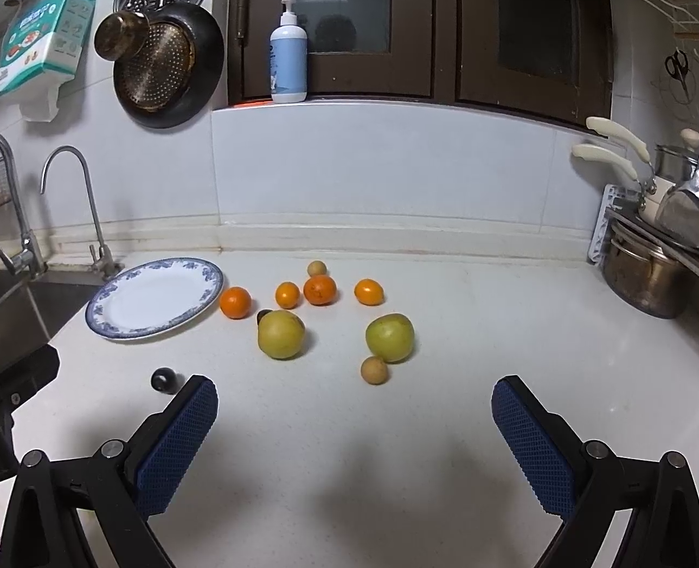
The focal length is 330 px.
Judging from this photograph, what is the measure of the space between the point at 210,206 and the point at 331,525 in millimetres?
524

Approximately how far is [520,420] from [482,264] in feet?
1.591

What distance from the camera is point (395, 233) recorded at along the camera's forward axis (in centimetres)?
54.3

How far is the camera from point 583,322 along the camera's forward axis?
1.253 ft

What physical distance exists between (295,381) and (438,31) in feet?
1.889

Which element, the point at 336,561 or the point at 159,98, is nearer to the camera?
the point at 336,561

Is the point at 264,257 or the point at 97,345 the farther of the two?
the point at 264,257

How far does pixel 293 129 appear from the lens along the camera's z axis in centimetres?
47.7

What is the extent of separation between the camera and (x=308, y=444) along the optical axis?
0.245m

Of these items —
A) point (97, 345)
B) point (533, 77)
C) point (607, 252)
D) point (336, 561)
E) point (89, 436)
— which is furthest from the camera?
point (607, 252)

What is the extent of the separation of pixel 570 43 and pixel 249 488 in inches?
32.20

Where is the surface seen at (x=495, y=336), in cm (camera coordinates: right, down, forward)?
(17.2, 6.3, 36.5)

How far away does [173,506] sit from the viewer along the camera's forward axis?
0.593ft

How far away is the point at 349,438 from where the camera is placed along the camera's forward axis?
9.92 inches

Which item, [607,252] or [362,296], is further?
[607,252]

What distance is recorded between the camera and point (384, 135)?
0.478 m

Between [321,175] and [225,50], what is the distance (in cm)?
29.1

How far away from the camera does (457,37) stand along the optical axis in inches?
17.33

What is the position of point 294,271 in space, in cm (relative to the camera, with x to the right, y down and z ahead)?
(-8.3, -1.8, 49.9)

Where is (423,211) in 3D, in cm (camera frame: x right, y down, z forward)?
(12.3, -12.0, 53.8)

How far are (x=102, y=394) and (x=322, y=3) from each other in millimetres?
655

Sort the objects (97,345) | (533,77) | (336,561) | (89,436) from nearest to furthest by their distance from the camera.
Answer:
(336,561)
(89,436)
(97,345)
(533,77)

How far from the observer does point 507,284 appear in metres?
0.473
